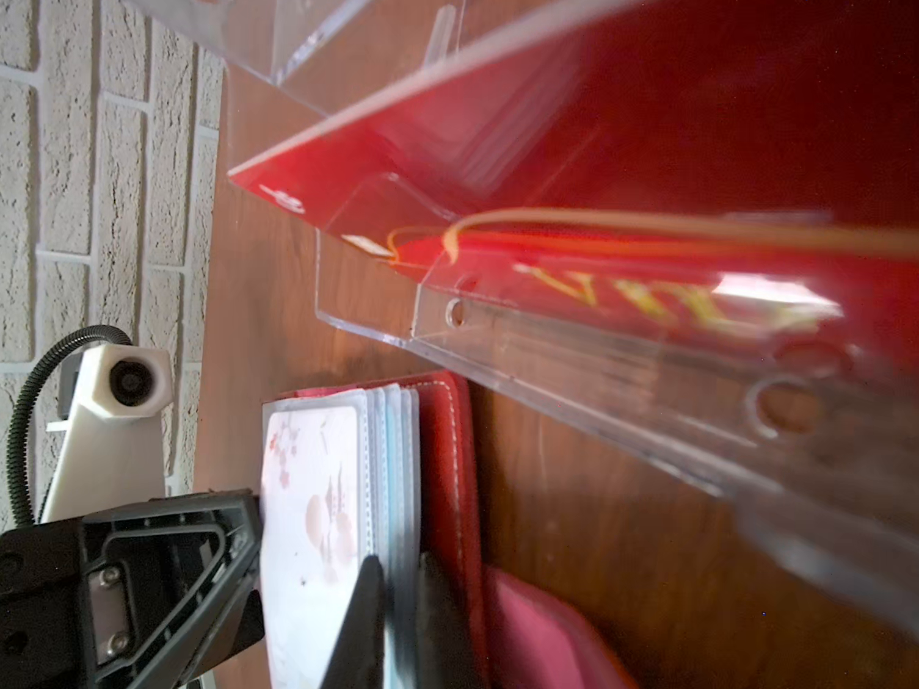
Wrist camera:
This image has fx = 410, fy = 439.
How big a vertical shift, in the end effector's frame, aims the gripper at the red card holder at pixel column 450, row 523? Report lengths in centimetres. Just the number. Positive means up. 1.5
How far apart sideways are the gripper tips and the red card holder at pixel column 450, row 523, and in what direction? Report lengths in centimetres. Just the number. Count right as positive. 1.2
